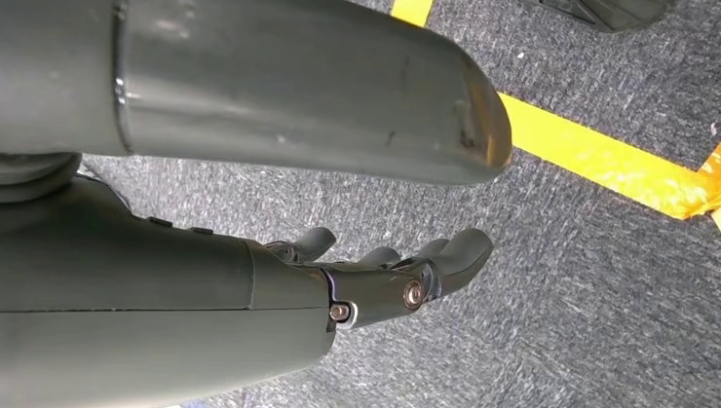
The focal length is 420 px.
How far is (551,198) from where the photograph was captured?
1.739 ft

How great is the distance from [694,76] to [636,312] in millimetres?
283

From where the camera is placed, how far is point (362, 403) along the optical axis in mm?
803

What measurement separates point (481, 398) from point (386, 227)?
1.033 ft

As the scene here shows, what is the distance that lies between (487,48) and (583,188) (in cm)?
21.2

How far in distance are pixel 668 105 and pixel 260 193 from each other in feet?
2.108

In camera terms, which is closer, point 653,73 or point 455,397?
point 653,73

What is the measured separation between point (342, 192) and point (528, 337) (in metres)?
0.362

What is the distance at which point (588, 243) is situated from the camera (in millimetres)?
520

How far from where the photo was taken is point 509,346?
24.19 inches

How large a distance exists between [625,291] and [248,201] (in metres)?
0.642

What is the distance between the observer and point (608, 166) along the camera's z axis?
485mm

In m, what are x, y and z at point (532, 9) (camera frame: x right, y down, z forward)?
(0.203, -0.230, 0.488)

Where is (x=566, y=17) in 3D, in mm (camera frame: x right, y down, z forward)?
(229, -208, 457)

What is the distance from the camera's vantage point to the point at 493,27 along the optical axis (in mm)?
517

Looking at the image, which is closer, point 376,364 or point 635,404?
point 635,404

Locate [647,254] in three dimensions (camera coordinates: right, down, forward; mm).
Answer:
(344, 61, 488)

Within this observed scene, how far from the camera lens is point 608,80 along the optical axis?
0.464 metres

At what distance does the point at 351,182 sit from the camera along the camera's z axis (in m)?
0.688

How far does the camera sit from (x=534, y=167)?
0.532 m
